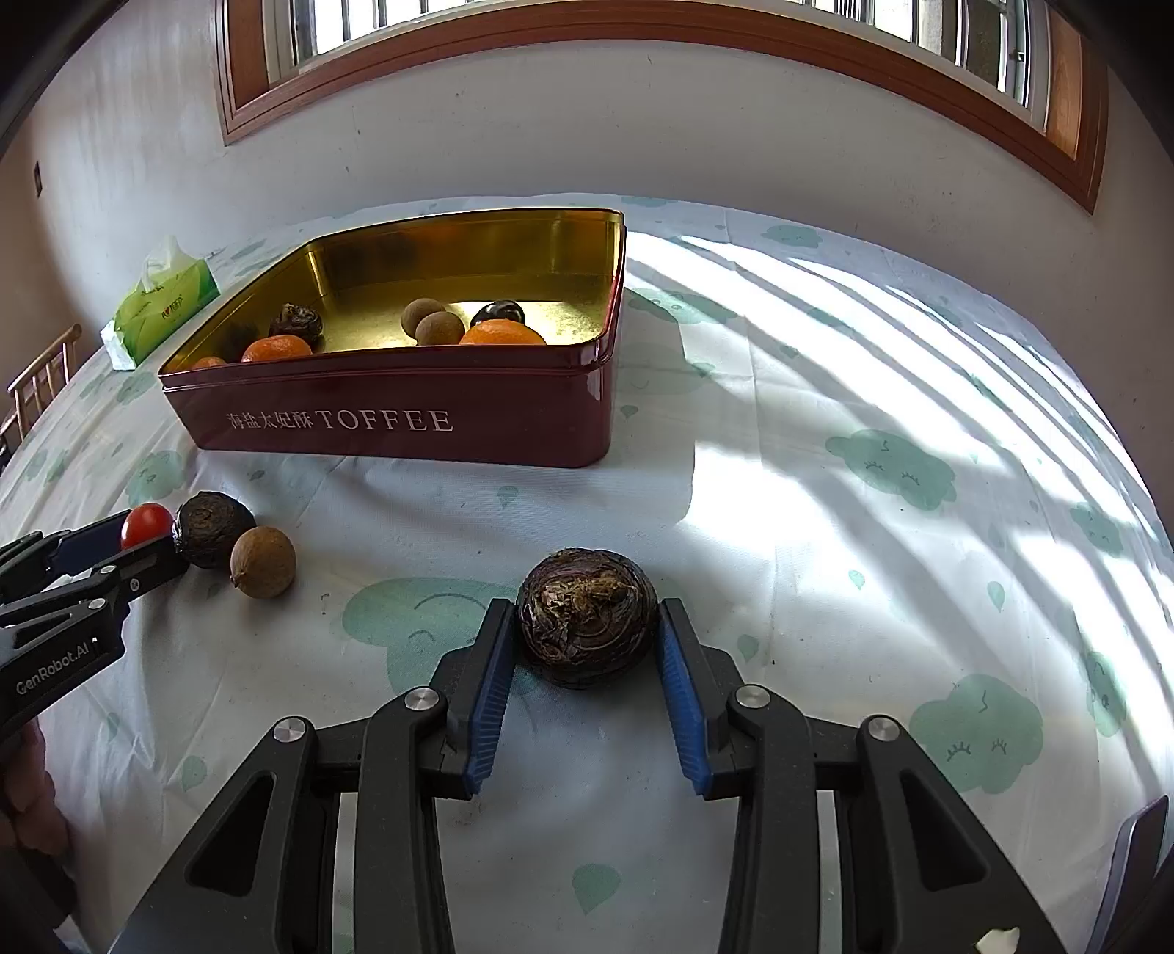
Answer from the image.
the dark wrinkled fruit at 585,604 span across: 3.5 centimeters
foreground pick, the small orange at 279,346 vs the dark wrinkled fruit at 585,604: the dark wrinkled fruit
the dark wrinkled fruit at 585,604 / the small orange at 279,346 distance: 20.0 centimeters
